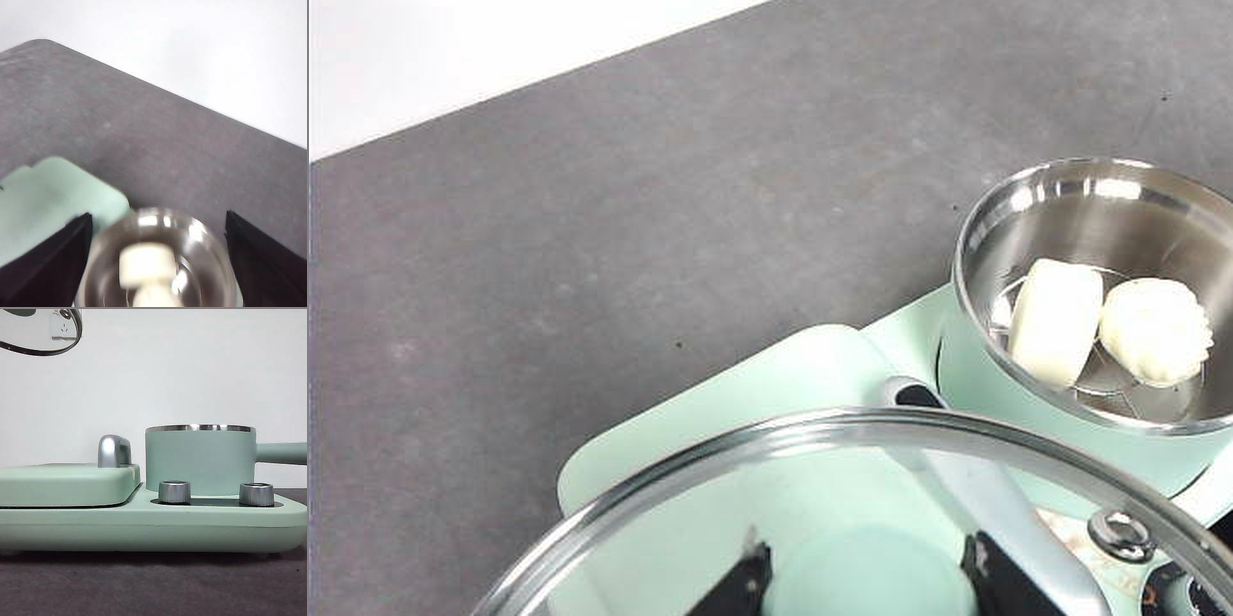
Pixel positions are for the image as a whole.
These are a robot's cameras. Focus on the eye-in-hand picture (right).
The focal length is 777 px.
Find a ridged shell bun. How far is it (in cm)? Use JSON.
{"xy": [1155, 331], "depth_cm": 36.4}
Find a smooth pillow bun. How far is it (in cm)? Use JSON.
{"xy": [1052, 320], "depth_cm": 36.5}
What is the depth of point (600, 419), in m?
0.460
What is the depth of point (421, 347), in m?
0.481
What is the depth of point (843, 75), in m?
0.649
